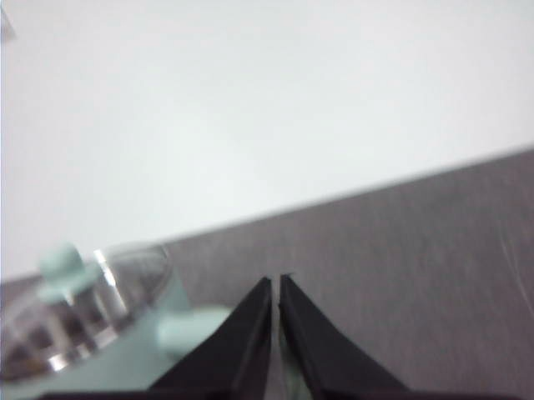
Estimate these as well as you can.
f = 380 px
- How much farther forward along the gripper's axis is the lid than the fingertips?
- 15.5 cm
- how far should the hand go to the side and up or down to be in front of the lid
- 15.8 cm left; 12.1 cm down
